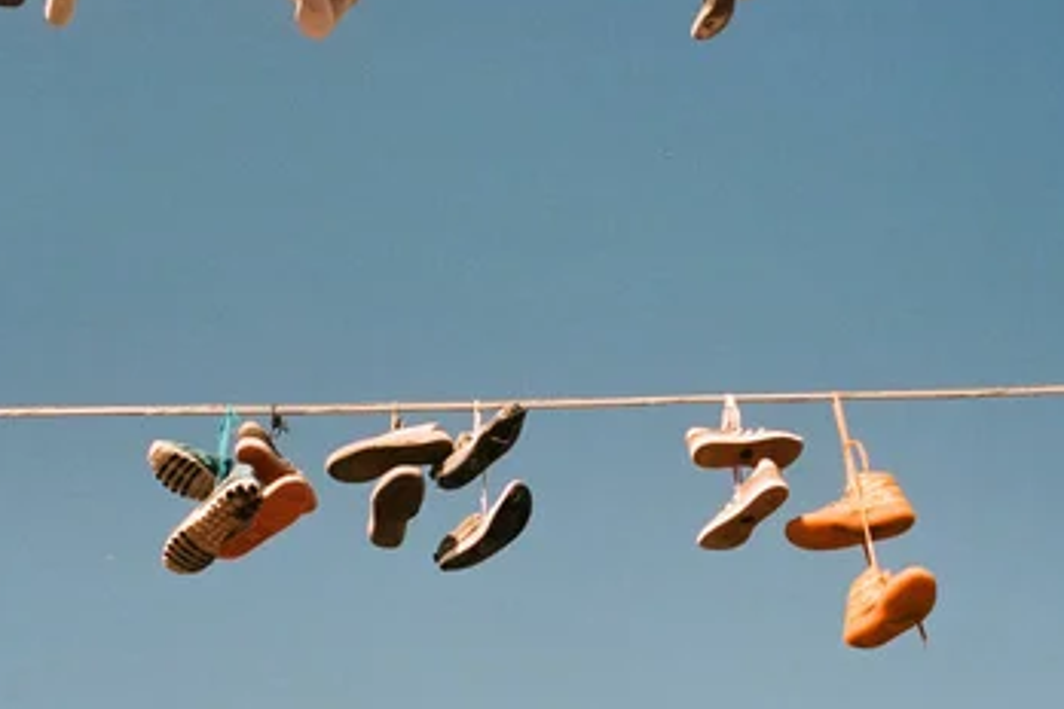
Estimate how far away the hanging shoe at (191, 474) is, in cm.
461.3
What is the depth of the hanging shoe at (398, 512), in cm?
468.0
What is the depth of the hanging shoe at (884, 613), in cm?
427.3
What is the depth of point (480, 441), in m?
4.58
